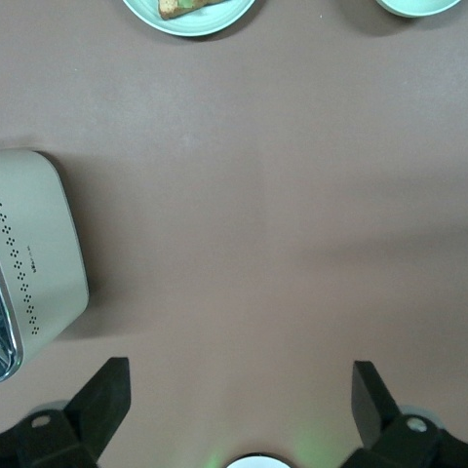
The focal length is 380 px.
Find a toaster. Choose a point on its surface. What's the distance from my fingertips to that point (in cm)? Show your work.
Where the fingertips would meet: at (241, 381), depth ≈ 16.4 cm
Toaster: at (19, 280), depth ≈ 40.6 cm
Ahead = object depth − fingertip depth = 40.6 − 16.4 = 24.2 cm
Right of the fingertips ≈ -25.7 cm
Down from the fingertips ≈ -1.7 cm
Straight-line distance = √(ahead² + right² + down²) = √(24.2² + (-25.7)² + (-1.7)²) = 35.3 cm
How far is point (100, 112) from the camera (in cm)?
50.6
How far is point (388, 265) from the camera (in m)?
0.547
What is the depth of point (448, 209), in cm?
52.4
